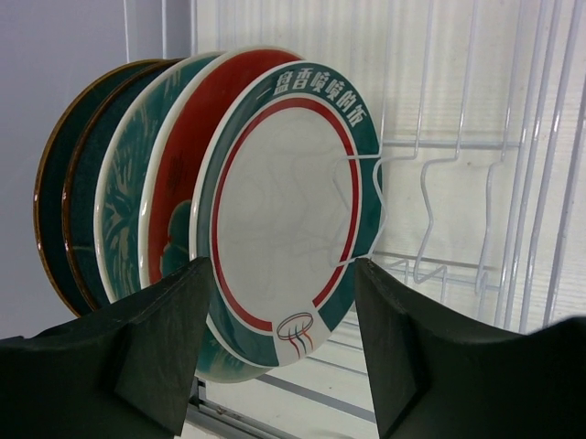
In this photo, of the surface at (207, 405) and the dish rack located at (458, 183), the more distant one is the surface at (207, 405).
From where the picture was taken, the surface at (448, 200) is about 30cm away.
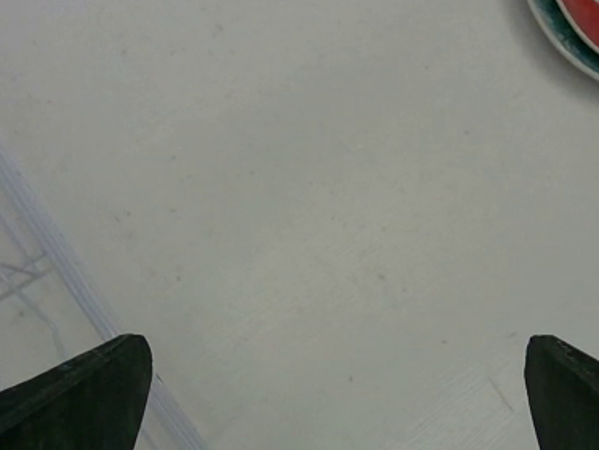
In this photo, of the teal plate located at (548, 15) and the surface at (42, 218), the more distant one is the teal plate located at (548, 15).
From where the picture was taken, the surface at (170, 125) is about 47cm away.
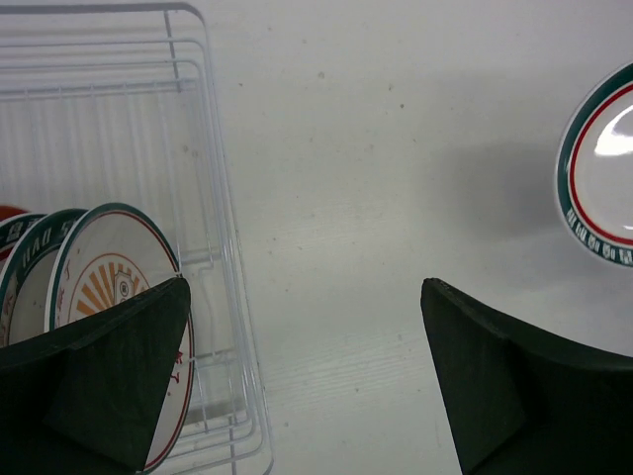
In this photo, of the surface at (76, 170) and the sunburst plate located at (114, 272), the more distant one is the surface at (76, 170).
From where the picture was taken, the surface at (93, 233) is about 26cm away.
